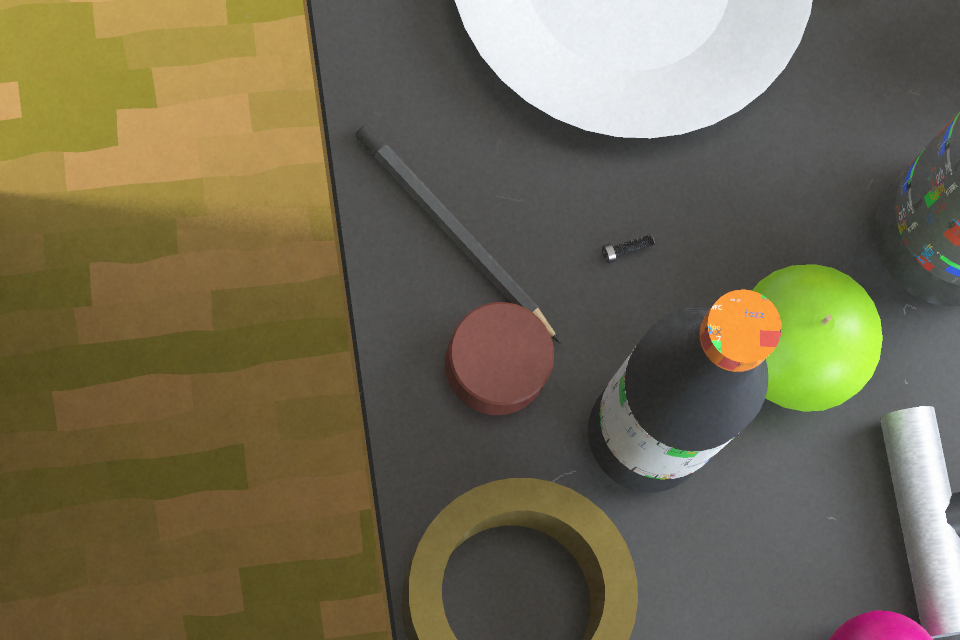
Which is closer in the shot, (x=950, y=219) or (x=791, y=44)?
(x=950, y=219)

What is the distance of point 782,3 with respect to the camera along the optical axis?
1.219 meters

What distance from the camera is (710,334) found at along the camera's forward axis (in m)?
0.950

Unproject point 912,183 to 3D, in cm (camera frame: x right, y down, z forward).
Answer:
(20.7, -6.5, 114.4)

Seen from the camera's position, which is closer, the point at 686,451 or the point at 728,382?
the point at 728,382

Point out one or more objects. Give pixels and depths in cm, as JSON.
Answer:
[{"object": "cylinder", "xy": [499, 358], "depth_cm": 114.8}, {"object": "bottle", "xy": [685, 392], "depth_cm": 100.8}]

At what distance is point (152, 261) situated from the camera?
197.3 centimetres

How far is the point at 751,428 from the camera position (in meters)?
1.181

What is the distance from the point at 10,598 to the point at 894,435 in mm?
947

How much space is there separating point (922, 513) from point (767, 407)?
0.303 feet

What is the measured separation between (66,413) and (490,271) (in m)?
0.838

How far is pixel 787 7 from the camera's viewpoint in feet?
3.993

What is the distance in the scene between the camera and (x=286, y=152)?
6.581ft

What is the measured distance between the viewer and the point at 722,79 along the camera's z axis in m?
1.208

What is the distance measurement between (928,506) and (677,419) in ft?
0.625

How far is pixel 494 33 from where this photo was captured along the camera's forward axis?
47.20 inches

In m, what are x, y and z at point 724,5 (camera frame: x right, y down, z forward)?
(0.126, -0.162, 1.227)

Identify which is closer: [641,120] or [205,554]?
[641,120]
